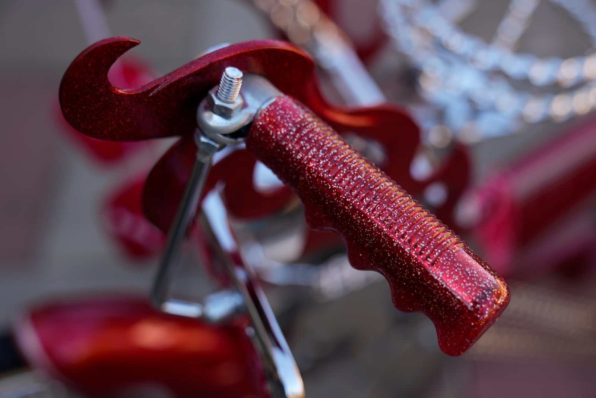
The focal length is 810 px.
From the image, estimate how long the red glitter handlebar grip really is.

Approximately 11.2 cm

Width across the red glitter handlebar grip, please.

Approximately 3.2 cm

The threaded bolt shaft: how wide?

Approximately 0.8 cm

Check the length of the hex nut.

Approximately 1.4 cm

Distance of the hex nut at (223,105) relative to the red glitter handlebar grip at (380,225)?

Approximately 7.5 cm

